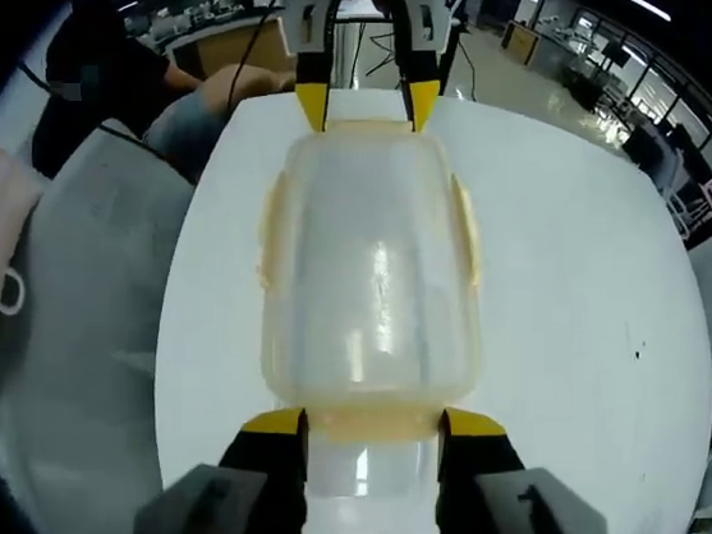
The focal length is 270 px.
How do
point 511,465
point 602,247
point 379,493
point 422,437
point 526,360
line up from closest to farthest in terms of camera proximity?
point 511,465, point 422,437, point 379,493, point 526,360, point 602,247

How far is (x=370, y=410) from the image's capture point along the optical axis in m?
0.106

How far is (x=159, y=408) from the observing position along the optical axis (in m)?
0.180

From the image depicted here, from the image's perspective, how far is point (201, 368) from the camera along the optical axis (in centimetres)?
20.2

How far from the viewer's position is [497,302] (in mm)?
237

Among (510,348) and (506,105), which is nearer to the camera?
(510,348)

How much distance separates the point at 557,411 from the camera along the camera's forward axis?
7.22 inches

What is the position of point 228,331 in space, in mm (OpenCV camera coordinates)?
(-116, 57, 219)

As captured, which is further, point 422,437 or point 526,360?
point 526,360

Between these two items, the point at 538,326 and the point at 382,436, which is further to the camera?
the point at 538,326

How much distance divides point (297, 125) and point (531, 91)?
131.12 inches

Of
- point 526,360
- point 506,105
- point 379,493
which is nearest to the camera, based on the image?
point 379,493

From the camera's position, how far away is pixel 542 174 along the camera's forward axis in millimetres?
335

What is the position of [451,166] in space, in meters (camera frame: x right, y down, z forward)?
(0.123, -0.133, 0.319)

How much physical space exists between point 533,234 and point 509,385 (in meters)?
0.186

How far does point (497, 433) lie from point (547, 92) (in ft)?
13.070

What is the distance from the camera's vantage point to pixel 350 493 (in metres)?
0.159

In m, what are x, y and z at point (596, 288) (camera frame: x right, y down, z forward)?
(0.313, 0.023, 0.247)

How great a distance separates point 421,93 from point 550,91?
13.145 feet

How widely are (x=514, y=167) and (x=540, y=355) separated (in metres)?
0.273

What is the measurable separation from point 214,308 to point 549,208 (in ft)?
1.404

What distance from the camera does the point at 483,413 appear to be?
0.190m

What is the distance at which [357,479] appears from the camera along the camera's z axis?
16.5 cm
